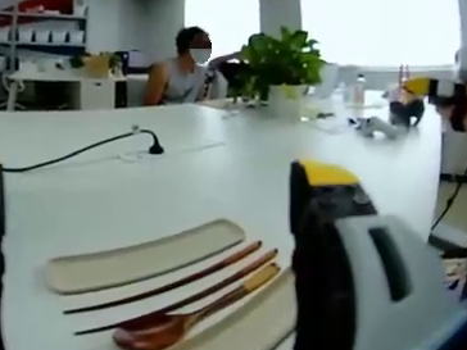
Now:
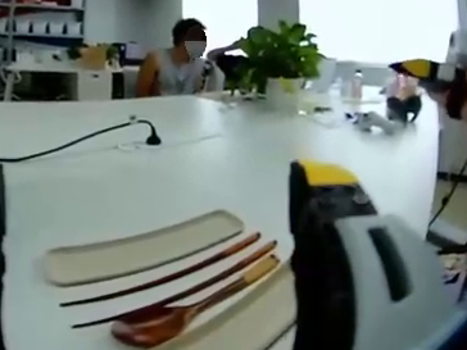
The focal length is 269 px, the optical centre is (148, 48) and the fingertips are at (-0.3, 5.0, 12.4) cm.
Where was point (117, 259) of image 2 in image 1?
[118, 268]
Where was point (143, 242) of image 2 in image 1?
[144, 252]
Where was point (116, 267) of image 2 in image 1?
[117, 276]
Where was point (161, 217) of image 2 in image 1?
[163, 226]
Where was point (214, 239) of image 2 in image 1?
[216, 248]
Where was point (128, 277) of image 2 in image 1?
[130, 286]
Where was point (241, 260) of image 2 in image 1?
[242, 269]
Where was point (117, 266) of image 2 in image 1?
[118, 274]
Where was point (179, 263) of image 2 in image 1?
[180, 272]
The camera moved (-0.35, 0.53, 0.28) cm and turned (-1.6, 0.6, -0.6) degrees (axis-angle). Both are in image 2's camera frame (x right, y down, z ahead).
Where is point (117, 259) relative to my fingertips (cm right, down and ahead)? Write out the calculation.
In image 1: (118, 268)
Lens distortion: too large to triangulate
Estimated depth ≈ 22.0 cm
Right of the camera ≈ -3.4 cm
Down from the camera ≈ 22.6 cm
Offset = (right, down, depth) - fingertips = (-3.4, 22.6, 22.0) - (-0.3, 5.0, 12.4) = (-3.1, 17.6, 9.6) cm
Between the fingers? no
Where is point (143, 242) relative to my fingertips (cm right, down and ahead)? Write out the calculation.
In image 1: (144, 252)
Lens distortion: too large to triangulate
Estimated depth ≈ 25.2 cm
Right of the camera ≈ -0.7 cm
Down from the camera ≈ 22.6 cm
Offset = (right, down, depth) - fingertips = (-0.7, 22.6, 25.2) - (-0.3, 5.0, 12.4) = (-0.4, 17.6, 12.8) cm
Between the fingers? no
